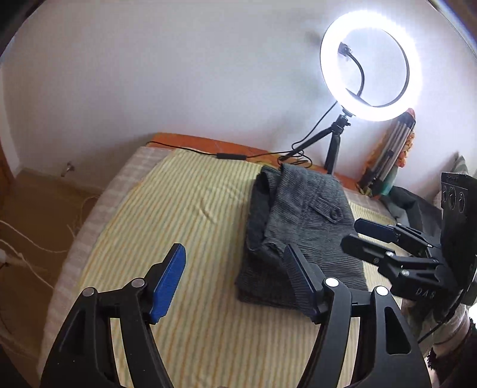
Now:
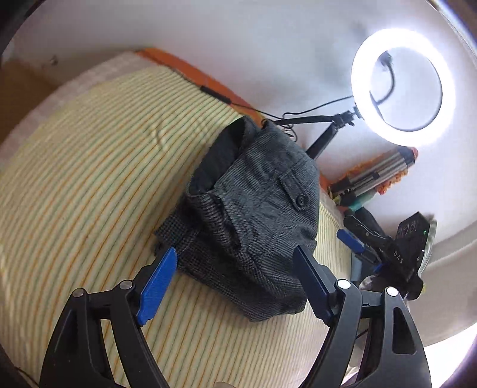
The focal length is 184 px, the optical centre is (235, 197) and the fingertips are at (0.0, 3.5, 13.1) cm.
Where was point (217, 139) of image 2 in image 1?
[252, 195]
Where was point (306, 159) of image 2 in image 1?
[325, 179]
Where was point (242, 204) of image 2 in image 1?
[290, 239]
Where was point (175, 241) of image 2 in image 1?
[252, 284]
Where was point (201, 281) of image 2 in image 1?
[280, 306]
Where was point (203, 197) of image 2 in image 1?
[262, 248]
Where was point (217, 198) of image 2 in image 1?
[271, 244]
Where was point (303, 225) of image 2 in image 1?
[343, 233]
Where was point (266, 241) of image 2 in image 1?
[317, 258]
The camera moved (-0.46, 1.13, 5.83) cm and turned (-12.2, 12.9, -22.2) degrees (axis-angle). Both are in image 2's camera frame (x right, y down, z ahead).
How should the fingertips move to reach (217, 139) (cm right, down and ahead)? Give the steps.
In image 1: (252, 195)
Lens distortion: too large to triangulate
Estimated depth ~ 22.3 cm
Right of the camera ~ -2.2 cm
Down from the camera ~ -7.4 cm
From the fingertips = (right, down, depth) - fingertips = (-2.2, -7.4, 22.3) - (0.0, 3.5, 13.1) = (-2.2, -10.9, 9.2) cm
Between the fingers? no
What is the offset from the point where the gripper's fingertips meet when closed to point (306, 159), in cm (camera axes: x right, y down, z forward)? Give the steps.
In image 1: (325, 179)
Lens distortion: too large to triangulate
Estimated depth ~ 27.5 cm
Right of the camera ~ 11.4 cm
Down from the camera ~ -6.1 cm
From the fingertips = (right, down, depth) - fingertips = (11.4, -6.1, 27.5) - (0.0, 3.5, 13.1) = (11.4, -9.6, 14.4) cm
Between the fingers? no
